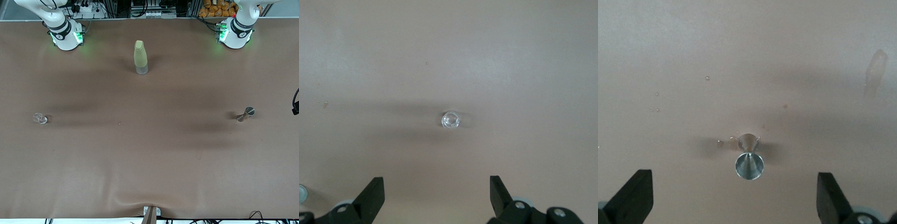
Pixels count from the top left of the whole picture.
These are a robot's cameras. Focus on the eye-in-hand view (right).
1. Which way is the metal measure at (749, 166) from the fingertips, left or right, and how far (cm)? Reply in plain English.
It comes to 0.4 cm right.
